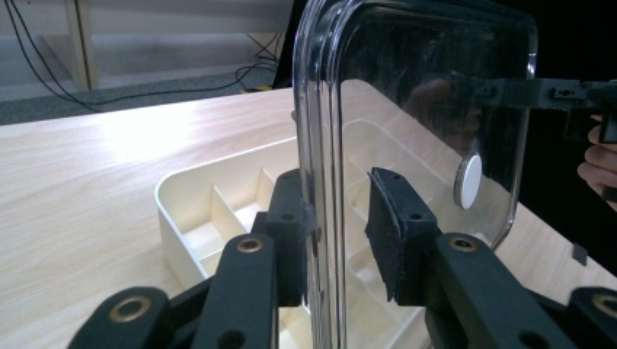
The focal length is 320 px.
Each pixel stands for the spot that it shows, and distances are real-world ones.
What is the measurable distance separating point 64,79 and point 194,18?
61.4 cm

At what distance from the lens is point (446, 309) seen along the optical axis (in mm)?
67

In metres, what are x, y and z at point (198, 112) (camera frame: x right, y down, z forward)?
(-0.155, -0.088, 0.444)

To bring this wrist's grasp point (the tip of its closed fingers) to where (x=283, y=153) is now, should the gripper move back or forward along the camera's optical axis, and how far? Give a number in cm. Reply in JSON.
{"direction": "forward", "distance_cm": 22.6}

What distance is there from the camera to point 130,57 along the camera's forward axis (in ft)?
4.902

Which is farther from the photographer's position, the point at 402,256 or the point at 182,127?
the point at 182,127

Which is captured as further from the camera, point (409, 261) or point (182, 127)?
point (182, 127)

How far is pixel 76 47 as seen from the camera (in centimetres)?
120.9

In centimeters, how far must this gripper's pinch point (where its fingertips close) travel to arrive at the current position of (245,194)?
23.6

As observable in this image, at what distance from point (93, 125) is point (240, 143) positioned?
0.561 feet

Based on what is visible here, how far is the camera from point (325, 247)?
0.091m

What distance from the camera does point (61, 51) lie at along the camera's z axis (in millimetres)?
1276

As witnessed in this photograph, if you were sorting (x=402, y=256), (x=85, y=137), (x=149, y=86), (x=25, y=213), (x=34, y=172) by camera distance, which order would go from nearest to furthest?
(x=402, y=256), (x=25, y=213), (x=34, y=172), (x=85, y=137), (x=149, y=86)

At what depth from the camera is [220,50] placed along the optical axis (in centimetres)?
182.1

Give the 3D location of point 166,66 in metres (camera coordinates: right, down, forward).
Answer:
(-0.741, -0.567, 1.639)

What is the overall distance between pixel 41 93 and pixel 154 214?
130.6 centimetres

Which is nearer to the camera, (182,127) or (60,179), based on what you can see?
(60,179)

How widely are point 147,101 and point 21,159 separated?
1261mm

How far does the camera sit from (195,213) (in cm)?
30.1

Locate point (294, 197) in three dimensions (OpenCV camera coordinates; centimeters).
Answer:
(-0.4, 0.6, 9.0)

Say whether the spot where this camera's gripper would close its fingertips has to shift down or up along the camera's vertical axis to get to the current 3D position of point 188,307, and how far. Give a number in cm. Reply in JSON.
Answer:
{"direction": "down", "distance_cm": 2.0}

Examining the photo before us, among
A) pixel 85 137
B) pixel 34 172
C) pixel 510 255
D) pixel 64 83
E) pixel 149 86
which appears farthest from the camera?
pixel 149 86

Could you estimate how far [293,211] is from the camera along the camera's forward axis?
0.082m

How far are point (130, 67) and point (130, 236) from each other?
4.985 feet

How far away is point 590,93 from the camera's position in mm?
262

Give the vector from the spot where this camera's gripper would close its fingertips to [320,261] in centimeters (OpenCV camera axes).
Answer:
(-0.6, 1.8, -2.1)

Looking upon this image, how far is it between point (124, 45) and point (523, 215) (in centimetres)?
167.2
